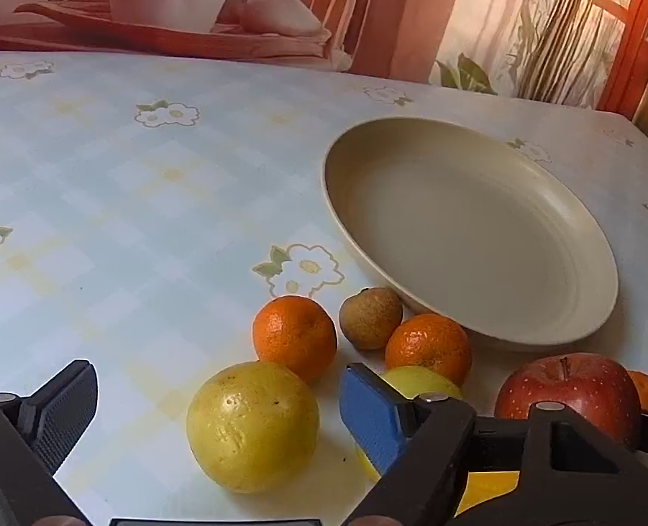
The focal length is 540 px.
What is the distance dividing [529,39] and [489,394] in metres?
0.546

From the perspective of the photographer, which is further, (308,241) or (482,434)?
(308,241)

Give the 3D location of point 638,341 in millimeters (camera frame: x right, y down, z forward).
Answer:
(206, 51, 303)

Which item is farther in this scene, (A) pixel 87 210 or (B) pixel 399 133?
(B) pixel 399 133

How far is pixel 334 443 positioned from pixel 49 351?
12.5 cm

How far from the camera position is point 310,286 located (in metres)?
0.269

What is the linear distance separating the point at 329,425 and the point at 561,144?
398mm

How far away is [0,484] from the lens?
2.44 inches

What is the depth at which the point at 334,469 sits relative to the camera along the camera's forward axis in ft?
0.660

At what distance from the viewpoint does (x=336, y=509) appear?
19.0 cm

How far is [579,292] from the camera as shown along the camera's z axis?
1.001 ft

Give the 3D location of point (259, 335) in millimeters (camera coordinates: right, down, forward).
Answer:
(-25, 29, 210)

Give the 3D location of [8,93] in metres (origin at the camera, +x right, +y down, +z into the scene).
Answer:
(-0.229, -0.128, 0.334)

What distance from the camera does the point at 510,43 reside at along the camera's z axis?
2.048ft

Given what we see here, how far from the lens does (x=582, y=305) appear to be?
0.960 ft

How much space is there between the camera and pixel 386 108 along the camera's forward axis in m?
0.437

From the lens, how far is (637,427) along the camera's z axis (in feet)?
0.583

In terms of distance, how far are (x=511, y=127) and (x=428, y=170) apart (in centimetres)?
17.0

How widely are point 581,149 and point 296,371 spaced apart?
42.4cm

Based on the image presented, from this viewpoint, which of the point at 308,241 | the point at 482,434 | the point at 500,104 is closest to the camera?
the point at 482,434

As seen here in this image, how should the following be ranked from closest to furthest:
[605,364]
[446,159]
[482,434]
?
[482,434] → [605,364] → [446,159]

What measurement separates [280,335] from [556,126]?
44.3 cm

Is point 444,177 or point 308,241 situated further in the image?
point 444,177
